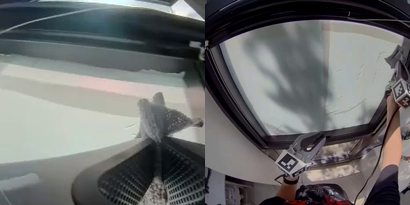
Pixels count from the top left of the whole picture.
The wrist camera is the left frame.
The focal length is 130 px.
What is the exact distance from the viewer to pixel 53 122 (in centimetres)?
21.8

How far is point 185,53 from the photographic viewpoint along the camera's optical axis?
17.0 cm

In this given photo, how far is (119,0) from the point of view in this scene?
0.745 m

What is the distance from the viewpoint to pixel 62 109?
230mm

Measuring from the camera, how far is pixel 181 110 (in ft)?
0.637

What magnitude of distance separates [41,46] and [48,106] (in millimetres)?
108

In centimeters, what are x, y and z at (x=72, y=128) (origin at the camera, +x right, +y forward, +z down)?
(-4.4, 20.8, 3.7)

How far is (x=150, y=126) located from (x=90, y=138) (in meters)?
0.110

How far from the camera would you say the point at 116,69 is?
0.883 ft

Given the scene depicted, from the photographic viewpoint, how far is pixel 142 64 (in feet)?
0.768

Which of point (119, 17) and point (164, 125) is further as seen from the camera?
point (119, 17)

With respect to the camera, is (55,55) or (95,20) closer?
(95,20)

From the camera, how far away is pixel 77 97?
0.241 meters

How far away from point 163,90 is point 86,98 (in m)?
0.136

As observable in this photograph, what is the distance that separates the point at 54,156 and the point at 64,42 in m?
0.167

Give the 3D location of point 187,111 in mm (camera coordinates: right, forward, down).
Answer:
(136, 190, 20)

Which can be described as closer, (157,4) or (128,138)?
(128,138)
